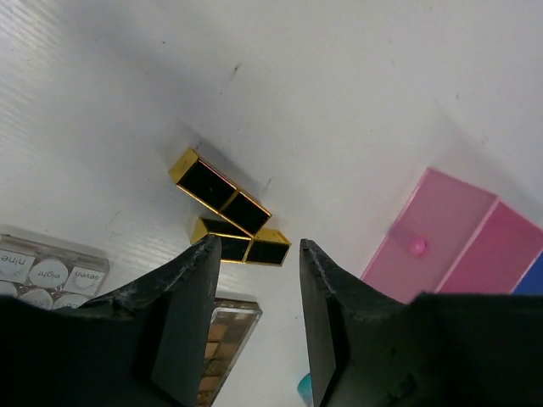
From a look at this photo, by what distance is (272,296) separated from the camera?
317 millimetres

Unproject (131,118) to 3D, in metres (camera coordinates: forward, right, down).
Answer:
(0.196, -0.083, -0.052)

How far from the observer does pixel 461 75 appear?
30.4cm

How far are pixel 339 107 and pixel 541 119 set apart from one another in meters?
0.30

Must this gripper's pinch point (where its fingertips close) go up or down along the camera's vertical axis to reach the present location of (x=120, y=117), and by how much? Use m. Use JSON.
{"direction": "up", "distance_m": 0.069}

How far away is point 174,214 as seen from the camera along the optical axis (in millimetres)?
236

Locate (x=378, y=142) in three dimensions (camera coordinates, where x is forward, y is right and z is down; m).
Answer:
(0.293, 0.094, -0.056)

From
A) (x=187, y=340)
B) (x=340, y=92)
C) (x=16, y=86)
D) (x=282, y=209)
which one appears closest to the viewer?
(x=187, y=340)

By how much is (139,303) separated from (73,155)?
6.12 inches

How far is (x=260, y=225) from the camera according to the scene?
0.24m

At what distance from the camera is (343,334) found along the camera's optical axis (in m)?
0.07

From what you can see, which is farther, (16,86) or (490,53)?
(490,53)

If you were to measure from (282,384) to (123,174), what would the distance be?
1.026 ft

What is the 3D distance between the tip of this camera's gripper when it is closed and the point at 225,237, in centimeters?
9.0

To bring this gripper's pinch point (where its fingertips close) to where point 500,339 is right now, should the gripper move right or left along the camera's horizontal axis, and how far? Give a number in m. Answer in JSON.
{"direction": "right", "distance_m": 0.028}

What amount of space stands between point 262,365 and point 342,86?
11.37 inches

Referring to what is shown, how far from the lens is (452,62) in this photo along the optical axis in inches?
11.47

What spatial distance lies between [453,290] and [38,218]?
1.526 feet

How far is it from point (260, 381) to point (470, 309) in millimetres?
384

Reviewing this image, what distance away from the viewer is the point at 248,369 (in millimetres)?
349

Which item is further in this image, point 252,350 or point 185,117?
point 252,350

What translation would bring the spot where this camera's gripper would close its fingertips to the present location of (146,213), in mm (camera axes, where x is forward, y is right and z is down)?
(76, -79, -12)

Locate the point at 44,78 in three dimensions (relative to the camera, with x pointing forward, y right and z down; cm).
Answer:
(17.0, -11.7, -6.6)

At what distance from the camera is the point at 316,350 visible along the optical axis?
0.329 ft

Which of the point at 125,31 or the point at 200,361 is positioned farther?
the point at 125,31

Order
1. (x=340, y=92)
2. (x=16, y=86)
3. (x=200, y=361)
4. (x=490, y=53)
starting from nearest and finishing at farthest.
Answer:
(x=200, y=361)
(x=16, y=86)
(x=340, y=92)
(x=490, y=53)

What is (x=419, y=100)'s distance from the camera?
293mm
